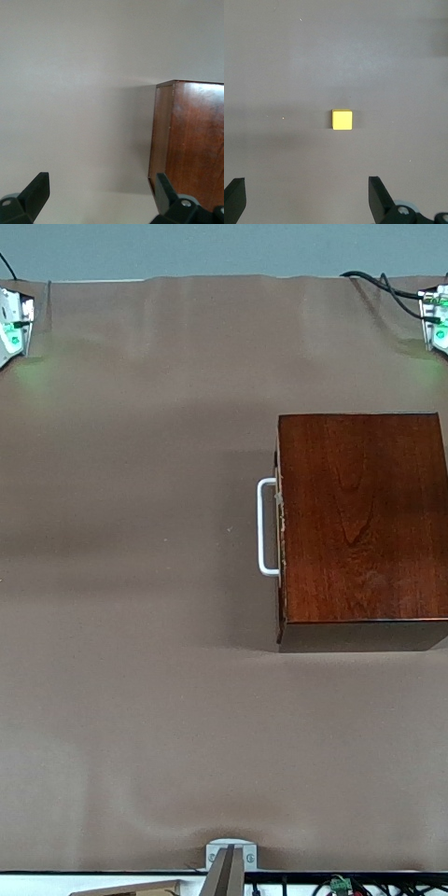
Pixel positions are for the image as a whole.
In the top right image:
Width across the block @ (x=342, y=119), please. 2.1 in
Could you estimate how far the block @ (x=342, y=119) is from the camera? 21.7 in
